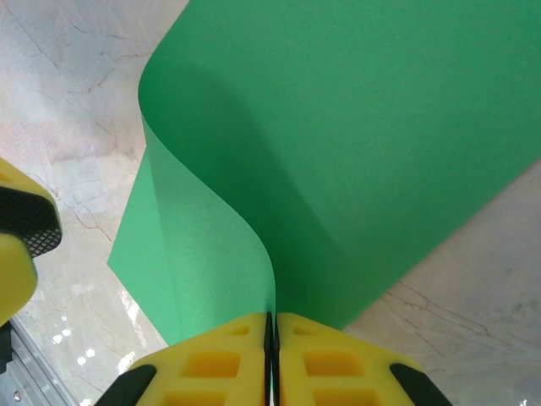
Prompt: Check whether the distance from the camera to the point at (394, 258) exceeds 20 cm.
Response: no

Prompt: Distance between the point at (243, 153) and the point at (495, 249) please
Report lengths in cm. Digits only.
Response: 6.7

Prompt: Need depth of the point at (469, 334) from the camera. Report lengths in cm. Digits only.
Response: 7.5

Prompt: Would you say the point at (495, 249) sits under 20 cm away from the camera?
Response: yes

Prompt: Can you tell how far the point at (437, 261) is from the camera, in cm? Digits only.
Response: 7.6

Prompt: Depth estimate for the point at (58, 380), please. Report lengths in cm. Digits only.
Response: 24.6

